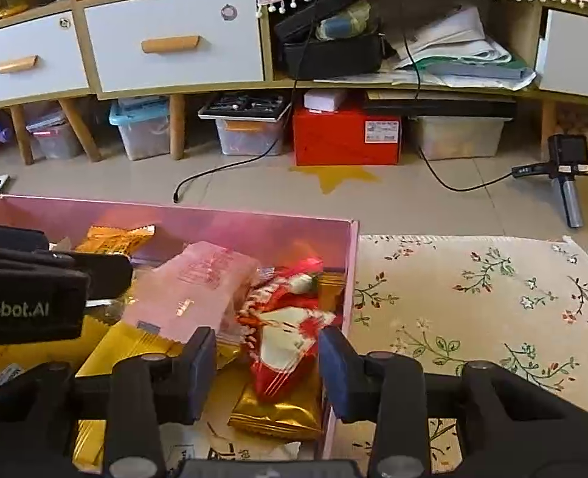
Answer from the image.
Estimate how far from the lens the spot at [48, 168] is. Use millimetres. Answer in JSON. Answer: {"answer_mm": 1037}
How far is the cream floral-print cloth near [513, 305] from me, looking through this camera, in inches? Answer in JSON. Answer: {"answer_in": 9.6}
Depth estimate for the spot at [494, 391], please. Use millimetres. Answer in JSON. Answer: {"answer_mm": 79}
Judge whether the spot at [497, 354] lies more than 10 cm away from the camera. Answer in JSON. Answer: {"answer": true}
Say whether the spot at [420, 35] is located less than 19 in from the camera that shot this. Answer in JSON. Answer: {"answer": false}
